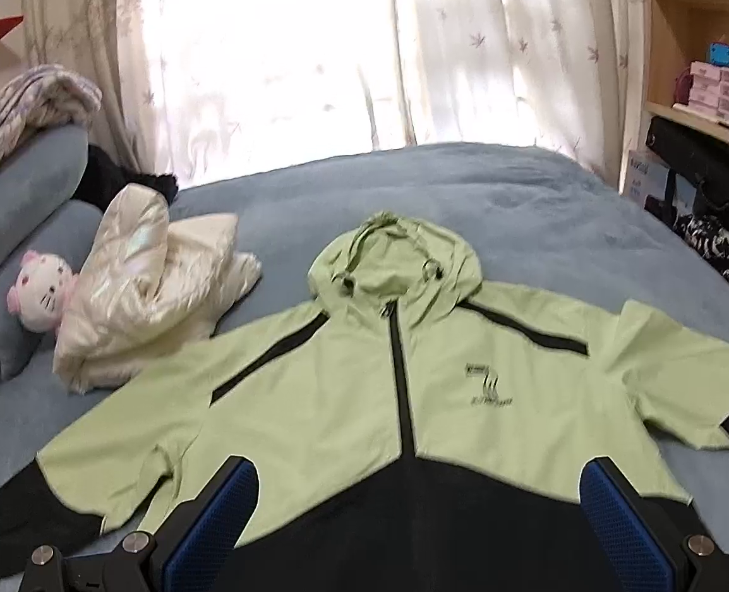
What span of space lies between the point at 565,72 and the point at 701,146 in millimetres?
520

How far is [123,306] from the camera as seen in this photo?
0.43 metres

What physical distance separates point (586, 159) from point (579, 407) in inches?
45.57

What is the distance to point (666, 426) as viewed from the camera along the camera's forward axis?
297 millimetres

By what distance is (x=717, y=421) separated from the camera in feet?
0.94

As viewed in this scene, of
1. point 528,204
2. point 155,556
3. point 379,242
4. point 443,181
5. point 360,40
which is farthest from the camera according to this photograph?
point 360,40

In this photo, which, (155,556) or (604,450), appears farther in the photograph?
(604,450)

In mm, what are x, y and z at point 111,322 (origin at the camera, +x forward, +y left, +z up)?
(434, 336, -22)

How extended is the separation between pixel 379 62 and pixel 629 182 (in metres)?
1.00

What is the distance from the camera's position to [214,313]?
1.847 feet

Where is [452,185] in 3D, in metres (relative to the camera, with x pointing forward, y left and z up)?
(0.929, -0.212, 0.281)

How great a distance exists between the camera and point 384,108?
1256 mm

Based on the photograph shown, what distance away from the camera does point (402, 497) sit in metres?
0.31

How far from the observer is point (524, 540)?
9.82 inches

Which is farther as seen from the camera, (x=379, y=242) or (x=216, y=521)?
(x=379, y=242)

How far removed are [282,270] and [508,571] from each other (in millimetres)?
580

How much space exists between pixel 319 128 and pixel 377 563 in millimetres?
1348

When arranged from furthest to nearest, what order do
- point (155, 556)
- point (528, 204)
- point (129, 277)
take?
1. point (528, 204)
2. point (129, 277)
3. point (155, 556)

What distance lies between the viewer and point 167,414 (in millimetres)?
416

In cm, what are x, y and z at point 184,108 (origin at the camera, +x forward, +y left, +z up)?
(120.6, 67.3, 70.2)

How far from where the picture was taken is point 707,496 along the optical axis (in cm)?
22.6

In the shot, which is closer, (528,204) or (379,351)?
(379,351)

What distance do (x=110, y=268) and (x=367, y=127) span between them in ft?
3.46
